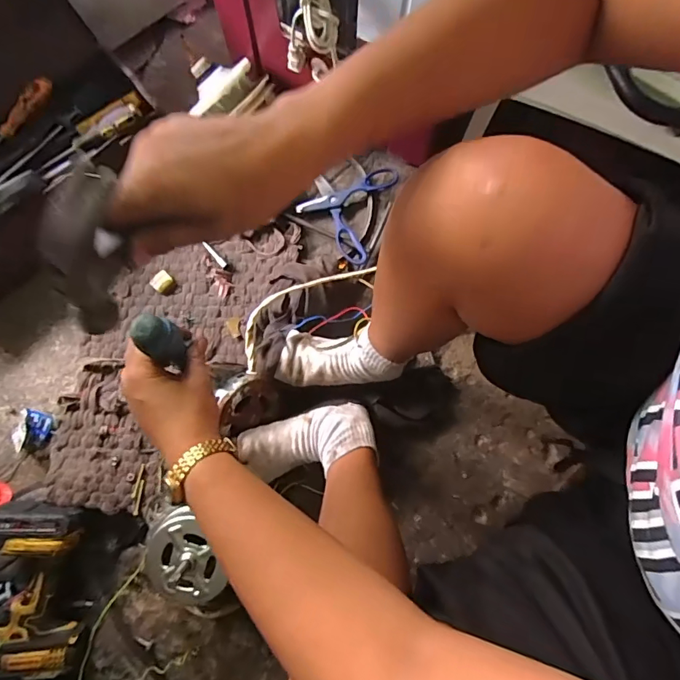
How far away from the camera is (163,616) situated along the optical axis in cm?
66.1

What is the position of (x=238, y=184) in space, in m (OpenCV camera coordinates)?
(-0.056, -0.085, 0.244)

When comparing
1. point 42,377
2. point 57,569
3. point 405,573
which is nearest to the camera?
point 405,573

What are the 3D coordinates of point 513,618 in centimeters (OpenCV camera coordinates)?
(13.5, 21.6, 35.2)

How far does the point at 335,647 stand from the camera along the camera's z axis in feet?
0.781

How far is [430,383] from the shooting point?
0.704 m

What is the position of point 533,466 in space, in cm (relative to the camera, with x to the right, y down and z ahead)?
(30.0, 19.7, 70.3)

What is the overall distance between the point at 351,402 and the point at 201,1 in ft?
2.537

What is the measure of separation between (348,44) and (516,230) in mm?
539

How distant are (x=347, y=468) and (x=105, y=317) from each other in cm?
34.6

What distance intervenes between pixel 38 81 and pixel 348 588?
0.777 m

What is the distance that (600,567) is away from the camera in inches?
15.11

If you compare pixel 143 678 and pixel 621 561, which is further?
pixel 143 678

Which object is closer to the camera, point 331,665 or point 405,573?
point 331,665

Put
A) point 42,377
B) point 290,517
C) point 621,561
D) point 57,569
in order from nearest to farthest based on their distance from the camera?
point 290,517
point 621,561
point 57,569
point 42,377

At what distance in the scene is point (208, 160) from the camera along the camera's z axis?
0.242 m

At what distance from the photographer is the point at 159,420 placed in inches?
14.35

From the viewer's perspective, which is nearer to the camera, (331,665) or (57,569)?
(331,665)

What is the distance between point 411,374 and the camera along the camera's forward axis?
692mm

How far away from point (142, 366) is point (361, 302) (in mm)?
429

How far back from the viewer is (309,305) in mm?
688

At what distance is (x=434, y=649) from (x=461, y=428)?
50.5 centimetres

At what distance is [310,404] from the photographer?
2.171 ft
